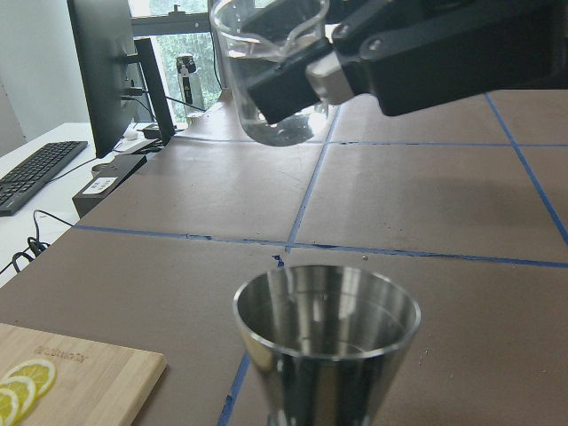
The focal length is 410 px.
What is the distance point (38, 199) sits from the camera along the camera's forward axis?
1065mm

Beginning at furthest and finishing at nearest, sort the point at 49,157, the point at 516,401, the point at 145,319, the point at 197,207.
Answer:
the point at 49,157 → the point at 197,207 → the point at 145,319 → the point at 516,401

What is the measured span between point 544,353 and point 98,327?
1.710 ft

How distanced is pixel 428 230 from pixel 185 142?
65.5 cm

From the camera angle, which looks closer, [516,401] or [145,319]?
[516,401]

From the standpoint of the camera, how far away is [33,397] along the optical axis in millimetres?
415

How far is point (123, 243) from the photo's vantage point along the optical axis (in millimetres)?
681

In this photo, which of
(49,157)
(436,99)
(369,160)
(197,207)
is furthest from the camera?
(49,157)

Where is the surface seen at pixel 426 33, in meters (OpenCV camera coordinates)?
(0.046, -0.059, 0.134)

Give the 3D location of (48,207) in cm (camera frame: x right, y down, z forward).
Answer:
(-58.8, -2.0, 102.7)

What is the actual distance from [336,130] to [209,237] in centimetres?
50.3

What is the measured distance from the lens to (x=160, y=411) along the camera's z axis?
0.418 metres

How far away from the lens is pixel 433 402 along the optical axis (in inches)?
15.76

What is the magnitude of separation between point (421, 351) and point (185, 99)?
1133 mm

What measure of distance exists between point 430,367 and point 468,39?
38.6 centimetres

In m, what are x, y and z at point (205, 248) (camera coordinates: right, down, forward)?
(-0.124, 0.052, 0.650)

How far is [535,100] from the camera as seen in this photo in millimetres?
1089

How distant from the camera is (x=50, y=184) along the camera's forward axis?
1.139 meters

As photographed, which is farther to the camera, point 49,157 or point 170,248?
point 49,157

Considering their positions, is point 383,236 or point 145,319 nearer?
point 145,319

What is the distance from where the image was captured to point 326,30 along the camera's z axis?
16.9cm

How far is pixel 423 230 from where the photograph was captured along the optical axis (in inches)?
25.31

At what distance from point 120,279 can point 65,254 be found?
0.440 ft
